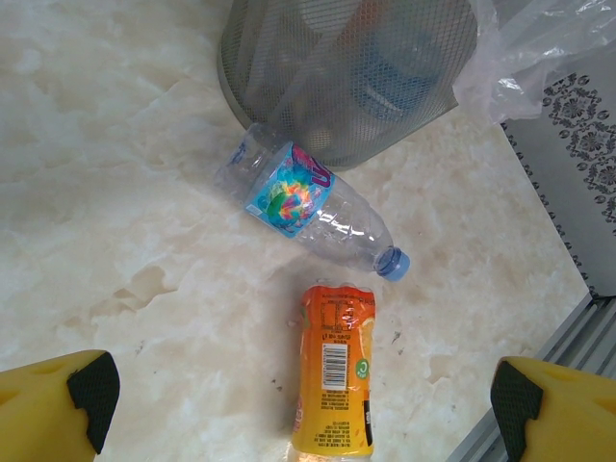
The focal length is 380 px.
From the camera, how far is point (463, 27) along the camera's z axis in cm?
20.6

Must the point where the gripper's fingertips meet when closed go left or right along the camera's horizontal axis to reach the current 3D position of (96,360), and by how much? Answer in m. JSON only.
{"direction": "left", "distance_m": 0.047}

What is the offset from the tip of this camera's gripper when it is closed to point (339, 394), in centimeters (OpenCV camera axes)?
(2.7, 8.4, 18.5)

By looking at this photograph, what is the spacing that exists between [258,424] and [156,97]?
0.296 m

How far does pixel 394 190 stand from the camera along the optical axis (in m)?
0.450

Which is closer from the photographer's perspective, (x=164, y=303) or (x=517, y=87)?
(x=517, y=87)

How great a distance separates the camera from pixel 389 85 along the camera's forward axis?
0.270 m

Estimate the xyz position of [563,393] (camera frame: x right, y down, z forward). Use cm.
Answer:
(5.0, 3.0, 7.1)

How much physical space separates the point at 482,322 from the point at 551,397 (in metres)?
0.423

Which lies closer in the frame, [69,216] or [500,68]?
[500,68]

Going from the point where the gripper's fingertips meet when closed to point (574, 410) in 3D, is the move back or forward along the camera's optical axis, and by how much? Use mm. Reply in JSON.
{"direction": "back", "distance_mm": 26}

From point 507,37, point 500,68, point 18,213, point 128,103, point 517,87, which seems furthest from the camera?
point 128,103

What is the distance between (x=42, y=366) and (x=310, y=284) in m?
0.287

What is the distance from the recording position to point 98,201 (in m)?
0.294

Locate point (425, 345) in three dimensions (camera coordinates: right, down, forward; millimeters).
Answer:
(133, 118, 403)

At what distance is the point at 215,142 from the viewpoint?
0.357 metres

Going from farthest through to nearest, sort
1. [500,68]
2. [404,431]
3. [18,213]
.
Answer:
1. [404,431]
2. [18,213]
3. [500,68]

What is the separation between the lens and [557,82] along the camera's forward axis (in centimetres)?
59.2

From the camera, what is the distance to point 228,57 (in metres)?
0.353

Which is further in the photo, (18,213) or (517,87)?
(18,213)

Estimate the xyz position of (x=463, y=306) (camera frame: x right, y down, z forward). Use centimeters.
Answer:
(19.2, 8.6, 44.7)

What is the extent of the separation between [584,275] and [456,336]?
397 mm

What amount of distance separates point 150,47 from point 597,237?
2.328 feet

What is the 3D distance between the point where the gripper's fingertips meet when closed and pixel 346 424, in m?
0.207

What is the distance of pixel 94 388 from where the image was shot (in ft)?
0.277

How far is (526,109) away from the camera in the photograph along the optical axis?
0.258m

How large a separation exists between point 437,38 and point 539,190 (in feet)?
1.853
